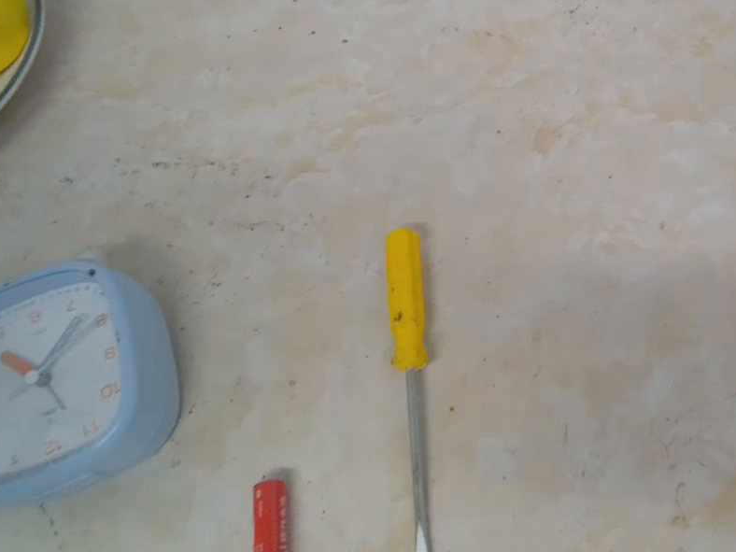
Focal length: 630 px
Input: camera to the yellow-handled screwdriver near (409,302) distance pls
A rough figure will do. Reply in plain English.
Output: As far as I can tell, the yellow-handled screwdriver near (409,302) is 0.31 meters from the camera.
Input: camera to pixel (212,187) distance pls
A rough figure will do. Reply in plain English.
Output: As far as I can tell, pixel (212,187) is 0.39 meters from the camera.
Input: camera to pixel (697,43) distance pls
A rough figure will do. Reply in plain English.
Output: As far as I can tell, pixel (697,43) is 0.33 meters from the camera.
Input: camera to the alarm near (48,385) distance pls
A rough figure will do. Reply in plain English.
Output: As far as I can tell, the alarm near (48,385) is 0.32 meters from the camera.
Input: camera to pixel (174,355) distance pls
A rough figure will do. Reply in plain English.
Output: As far as I can tell, pixel (174,355) is 0.34 meters from the camera.
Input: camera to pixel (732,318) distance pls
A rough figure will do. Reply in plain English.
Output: As far as I can tell, pixel (732,318) is 0.27 meters from the camera.
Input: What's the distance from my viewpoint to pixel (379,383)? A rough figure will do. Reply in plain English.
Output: As far as I can tell, pixel (379,383) is 0.31 meters from the camera.
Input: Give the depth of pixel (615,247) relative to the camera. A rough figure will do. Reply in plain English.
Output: Along the camera's viewing axis, pixel (615,247) is 0.30 meters out.
